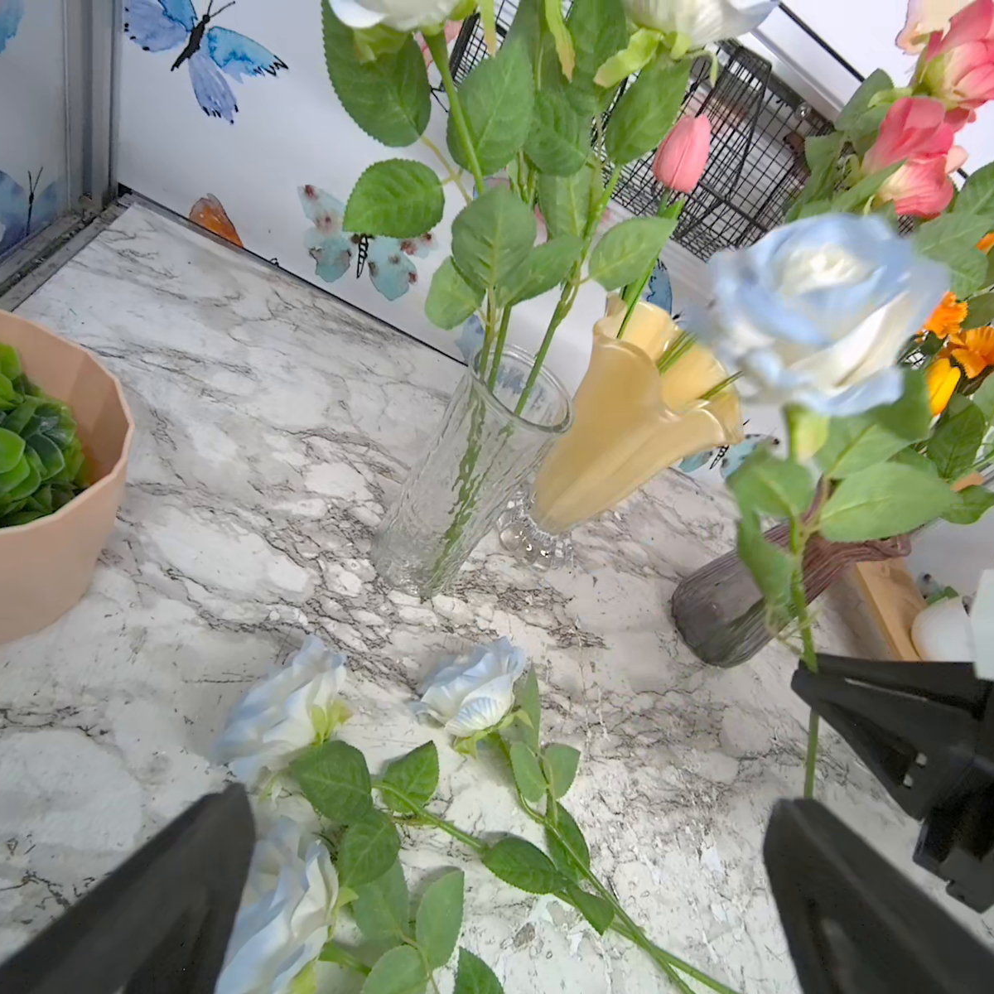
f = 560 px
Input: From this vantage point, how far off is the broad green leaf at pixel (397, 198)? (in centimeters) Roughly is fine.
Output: 26
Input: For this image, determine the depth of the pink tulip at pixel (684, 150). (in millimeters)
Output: 378
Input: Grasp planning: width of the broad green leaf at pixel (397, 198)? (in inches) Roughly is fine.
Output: 2
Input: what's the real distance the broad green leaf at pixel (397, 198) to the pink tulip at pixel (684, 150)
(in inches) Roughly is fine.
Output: 9
